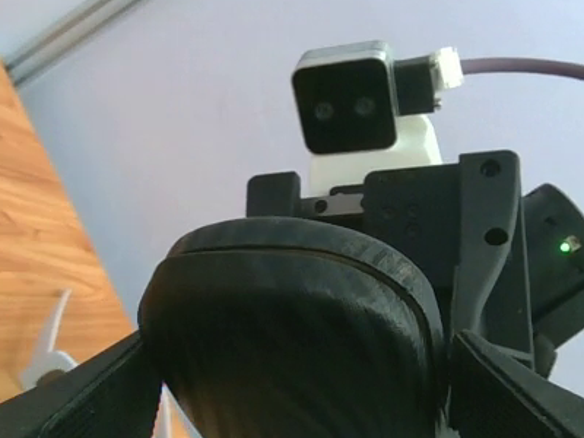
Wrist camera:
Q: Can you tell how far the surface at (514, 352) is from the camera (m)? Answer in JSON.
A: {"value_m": 0.208}
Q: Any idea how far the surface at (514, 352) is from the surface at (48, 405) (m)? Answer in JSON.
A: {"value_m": 0.160}
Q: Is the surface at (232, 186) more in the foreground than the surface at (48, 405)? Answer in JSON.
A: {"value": false}
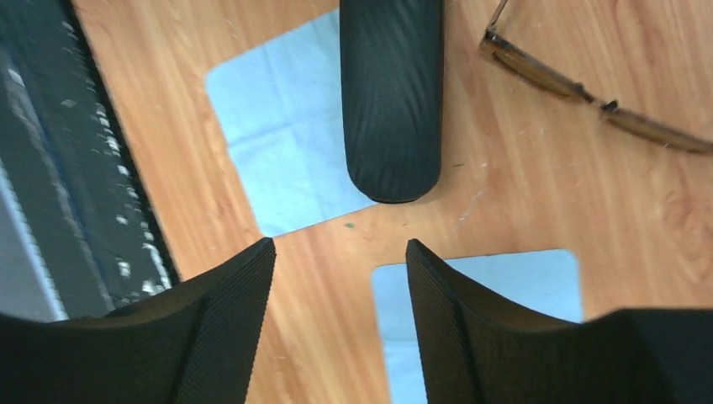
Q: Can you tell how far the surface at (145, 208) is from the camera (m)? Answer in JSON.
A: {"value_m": 0.302}
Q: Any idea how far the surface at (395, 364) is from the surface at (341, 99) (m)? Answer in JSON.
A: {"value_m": 0.201}
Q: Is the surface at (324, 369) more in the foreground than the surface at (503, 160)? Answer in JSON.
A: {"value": false}
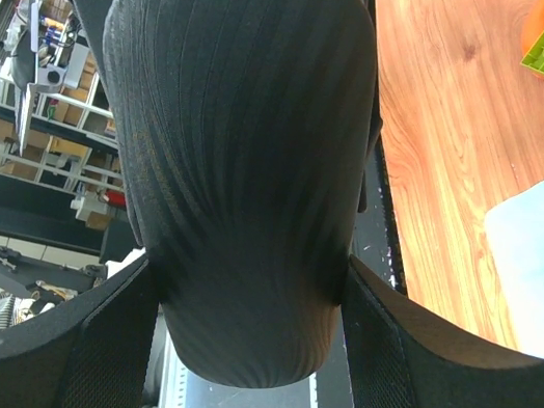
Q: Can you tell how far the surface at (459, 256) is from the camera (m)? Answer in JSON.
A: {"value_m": 0.351}
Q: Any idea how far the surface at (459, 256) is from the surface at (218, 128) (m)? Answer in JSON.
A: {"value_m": 0.307}
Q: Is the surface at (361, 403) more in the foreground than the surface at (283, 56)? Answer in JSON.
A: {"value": false}
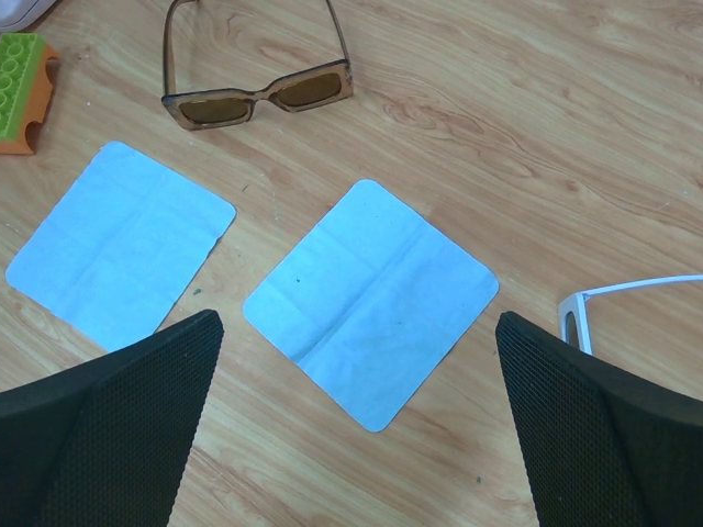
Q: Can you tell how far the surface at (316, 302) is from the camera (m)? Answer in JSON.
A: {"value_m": 0.342}
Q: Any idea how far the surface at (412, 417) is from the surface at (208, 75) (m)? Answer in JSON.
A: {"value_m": 0.326}
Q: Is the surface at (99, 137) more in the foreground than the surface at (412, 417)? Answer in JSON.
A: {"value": false}
